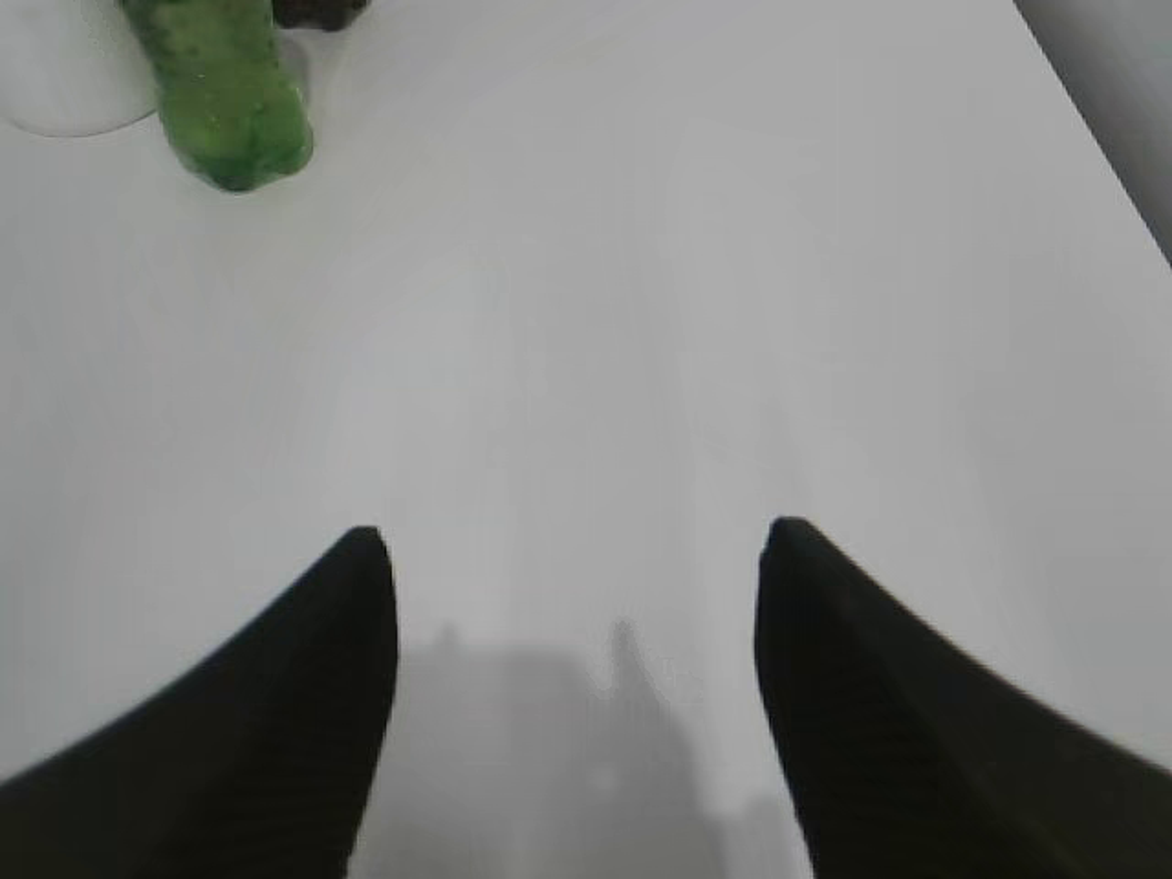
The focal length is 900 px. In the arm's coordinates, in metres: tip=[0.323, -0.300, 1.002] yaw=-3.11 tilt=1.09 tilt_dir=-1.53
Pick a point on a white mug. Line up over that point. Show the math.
White mug: at (75, 72)
Going straight down, the gripper lands at: (579, 866)
Gap right in the picture: about -0.219 m
Gap up in the picture: about 0.315 m
Picture right, in the arm's axes = (cos(yaw), sin(yaw)) = (cos(-3.11), sin(-3.11)) = (-1.000, -0.032)
Picture up, in the arm's axes = (-sin(yaw), cos(yaw)) = (0.032, -1.000)
Move = gap right * picture right + gap up * picture up = -0.219 * (-1.000, -0.032) + 0.315 * (0.032, -1.000) = (0.229, -0.308) m
New position = tip + move = (0.323, -0.300) + (0.229, -0.308) = (0.552, -0.608) m
Length of the move = sqrt(0.229^2 + (-0.308)^2) = 0.384 m
Already lined up (within 0.02 m)? 0.384 >= 0.02, so no
